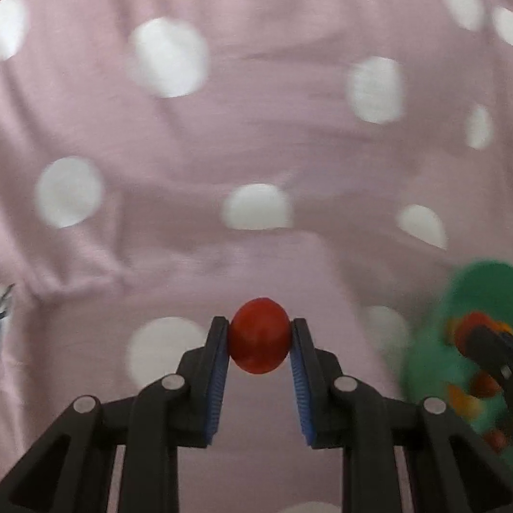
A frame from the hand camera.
Given the green bowl and the small glossy red fruit at pixel column 260, row 332, return the one farther from the camera. Answer: The green bowl, it's more distant.
Check whether the small glossy red fruit at pixel column 260, row 332 measures more than 5 cm from side to side. Answer: No.
